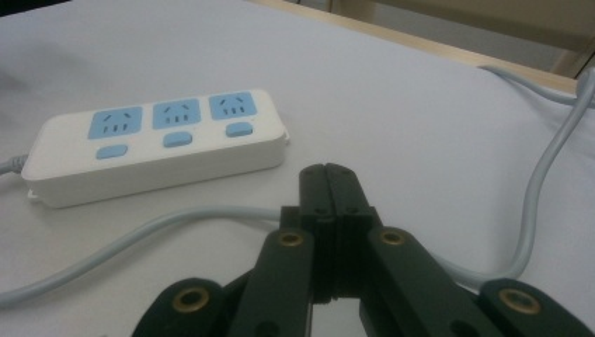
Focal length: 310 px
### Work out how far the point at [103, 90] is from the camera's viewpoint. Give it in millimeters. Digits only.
297

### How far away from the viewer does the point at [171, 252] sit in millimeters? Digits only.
181

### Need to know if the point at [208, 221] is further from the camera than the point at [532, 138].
nope

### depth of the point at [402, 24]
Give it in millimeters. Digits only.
1929

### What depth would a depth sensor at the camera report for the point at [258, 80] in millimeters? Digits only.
320

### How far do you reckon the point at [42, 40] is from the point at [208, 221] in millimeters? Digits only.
356

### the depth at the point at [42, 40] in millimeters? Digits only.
366

